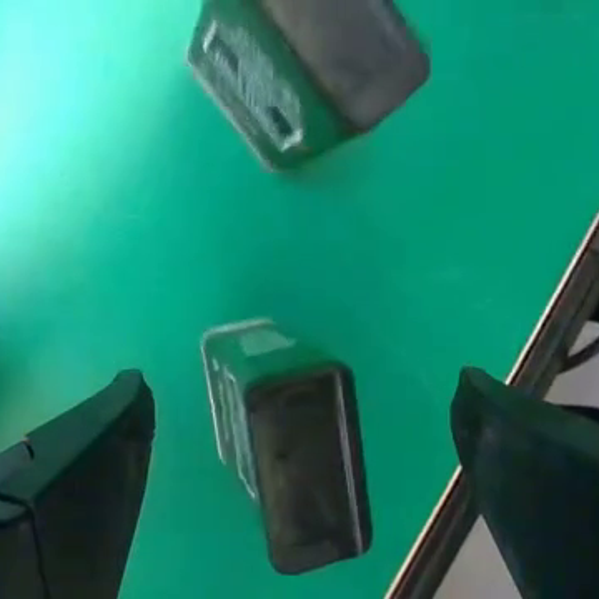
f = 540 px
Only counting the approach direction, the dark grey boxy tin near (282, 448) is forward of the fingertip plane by 1 inch.
